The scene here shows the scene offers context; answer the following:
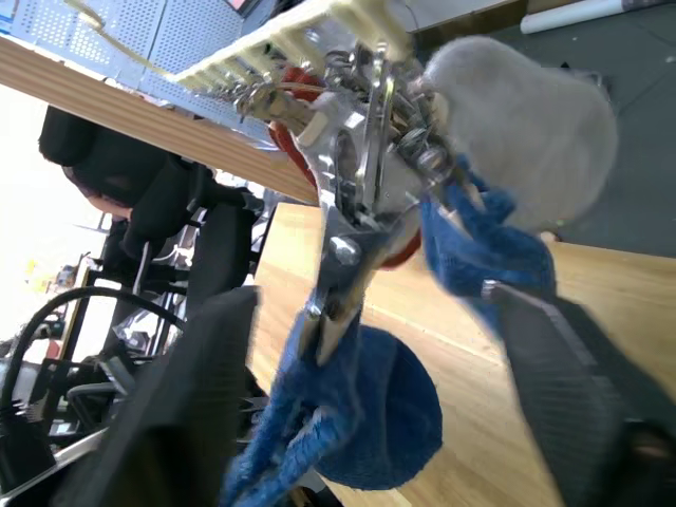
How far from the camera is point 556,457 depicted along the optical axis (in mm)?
73

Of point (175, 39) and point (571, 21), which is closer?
point (571, 21)

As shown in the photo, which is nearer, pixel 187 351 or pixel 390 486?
pixel 187 351

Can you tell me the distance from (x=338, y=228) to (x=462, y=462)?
0.251 meters

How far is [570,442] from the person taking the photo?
2.75 inches

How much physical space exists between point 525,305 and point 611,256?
20.4cm

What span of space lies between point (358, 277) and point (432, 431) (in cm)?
9.6

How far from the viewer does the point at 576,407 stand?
0.069 m

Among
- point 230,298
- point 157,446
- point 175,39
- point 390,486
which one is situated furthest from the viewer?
point 175,39

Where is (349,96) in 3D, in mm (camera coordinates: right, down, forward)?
(2, -39, 101)

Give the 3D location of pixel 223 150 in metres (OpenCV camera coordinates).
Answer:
(-0.155, -0.137, 0.551)

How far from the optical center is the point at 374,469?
151mm

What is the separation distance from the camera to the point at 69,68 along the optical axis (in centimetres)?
45.8

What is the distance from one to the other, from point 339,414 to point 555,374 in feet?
0.216

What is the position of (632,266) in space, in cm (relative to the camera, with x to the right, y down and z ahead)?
(16.9, 0.8, 23.6)

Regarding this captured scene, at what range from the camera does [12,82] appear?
435 millimetres

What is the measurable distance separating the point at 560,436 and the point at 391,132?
0.073 m

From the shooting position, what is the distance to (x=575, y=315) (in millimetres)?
78

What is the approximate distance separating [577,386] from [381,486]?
0.115 meters

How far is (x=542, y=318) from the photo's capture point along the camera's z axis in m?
0.079

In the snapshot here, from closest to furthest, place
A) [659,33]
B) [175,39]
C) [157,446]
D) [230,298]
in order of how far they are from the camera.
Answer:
[157,446] < [230,298] < [659,33] < [175,39]

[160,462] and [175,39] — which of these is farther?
[175,39]

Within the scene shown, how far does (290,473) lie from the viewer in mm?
126
